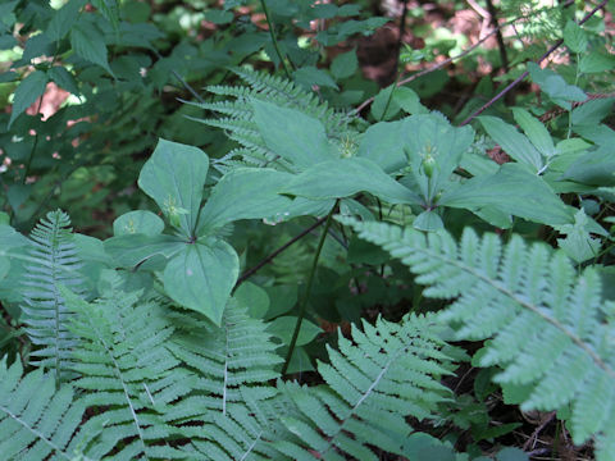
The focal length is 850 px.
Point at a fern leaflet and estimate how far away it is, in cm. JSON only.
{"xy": [48, 293], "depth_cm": 80.0}
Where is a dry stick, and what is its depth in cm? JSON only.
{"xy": [429, 69], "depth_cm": 113.8}
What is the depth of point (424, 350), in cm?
74.1
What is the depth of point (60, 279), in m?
0.811
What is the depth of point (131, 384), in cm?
75.0
